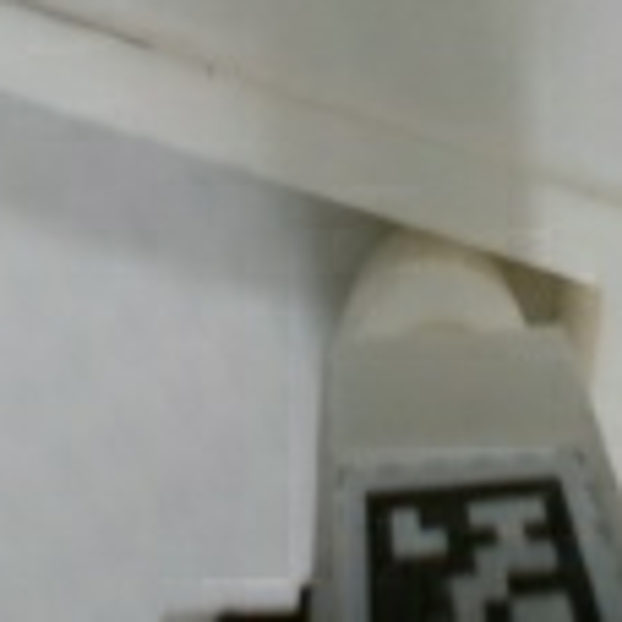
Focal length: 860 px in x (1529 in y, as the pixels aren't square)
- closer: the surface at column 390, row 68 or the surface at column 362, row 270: The surface at column 390, row 68
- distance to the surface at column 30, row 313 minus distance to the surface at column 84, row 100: 32 mm
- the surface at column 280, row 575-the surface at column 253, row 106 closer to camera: The surface at column 253, row 106
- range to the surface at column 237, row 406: 145 mm
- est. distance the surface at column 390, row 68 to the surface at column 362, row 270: 27 mm
